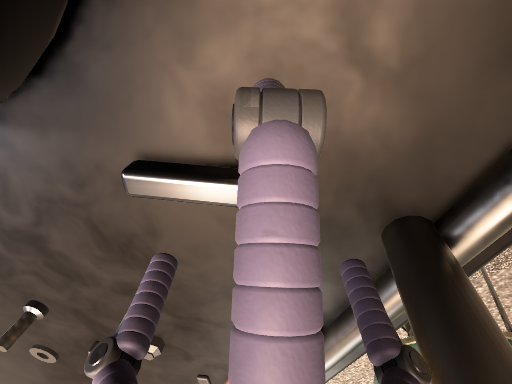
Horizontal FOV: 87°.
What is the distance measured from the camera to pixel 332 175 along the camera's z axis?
0.19 m

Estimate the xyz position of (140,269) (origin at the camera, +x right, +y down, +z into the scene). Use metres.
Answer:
(-0.122, 0.082, 0.285)

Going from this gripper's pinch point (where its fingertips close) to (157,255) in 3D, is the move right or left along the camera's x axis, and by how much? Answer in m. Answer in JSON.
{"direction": "left", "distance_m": 0.053}

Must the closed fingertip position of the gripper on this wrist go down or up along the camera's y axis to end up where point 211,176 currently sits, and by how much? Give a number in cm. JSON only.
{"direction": "up", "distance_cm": 2.4}

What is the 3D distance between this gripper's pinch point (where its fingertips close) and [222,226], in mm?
110

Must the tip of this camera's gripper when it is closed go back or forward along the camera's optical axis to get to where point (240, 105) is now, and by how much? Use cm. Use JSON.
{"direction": "back", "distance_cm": 8.5}

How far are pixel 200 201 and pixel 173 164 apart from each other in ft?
0.12

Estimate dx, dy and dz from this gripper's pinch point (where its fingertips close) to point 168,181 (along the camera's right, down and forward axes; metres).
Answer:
(-0.064, -0.021, 0.058)

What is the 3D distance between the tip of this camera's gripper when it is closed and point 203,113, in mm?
93

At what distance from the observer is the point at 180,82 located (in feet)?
0.57

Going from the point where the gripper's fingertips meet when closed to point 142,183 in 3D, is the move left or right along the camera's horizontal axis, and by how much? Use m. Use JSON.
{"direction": "left", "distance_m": 0.084}

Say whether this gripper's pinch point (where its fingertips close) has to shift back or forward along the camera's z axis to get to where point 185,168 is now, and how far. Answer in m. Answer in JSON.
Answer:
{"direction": "forward", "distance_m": 0.065}

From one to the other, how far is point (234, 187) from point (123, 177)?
81mm

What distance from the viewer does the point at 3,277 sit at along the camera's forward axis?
336mm

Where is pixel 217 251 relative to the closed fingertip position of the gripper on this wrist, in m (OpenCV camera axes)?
(-0.038, 0.042, 0.122)

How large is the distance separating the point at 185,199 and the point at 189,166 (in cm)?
2.4

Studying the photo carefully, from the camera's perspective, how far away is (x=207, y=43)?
16.0cm

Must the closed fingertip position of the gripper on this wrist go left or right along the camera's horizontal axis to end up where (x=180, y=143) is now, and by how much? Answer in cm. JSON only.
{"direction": "left", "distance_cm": 5.8}

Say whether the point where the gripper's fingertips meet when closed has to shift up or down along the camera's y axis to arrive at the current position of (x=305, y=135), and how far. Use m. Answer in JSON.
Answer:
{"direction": "up", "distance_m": 0.023}

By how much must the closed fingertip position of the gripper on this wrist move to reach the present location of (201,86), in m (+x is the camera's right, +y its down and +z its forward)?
(-0.038, -0.082, 0.043)
